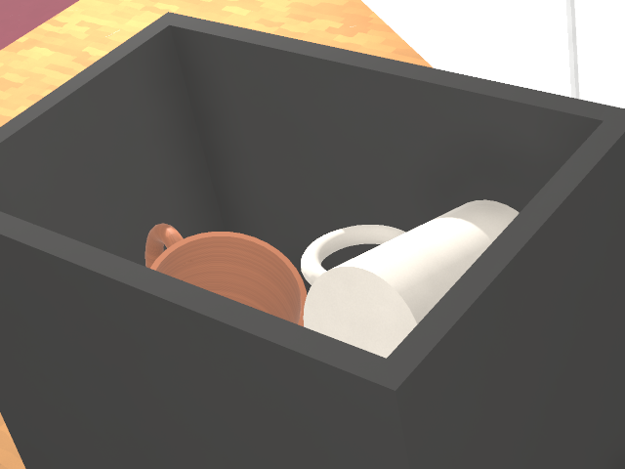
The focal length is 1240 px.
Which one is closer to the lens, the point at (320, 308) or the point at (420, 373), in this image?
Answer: The point at (420, 373)
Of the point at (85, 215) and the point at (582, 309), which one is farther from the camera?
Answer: The point at (85, 215)
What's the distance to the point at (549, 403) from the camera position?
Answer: 56 centimeters
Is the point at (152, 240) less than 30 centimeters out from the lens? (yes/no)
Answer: No
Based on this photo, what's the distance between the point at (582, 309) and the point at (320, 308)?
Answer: 12 centimeters
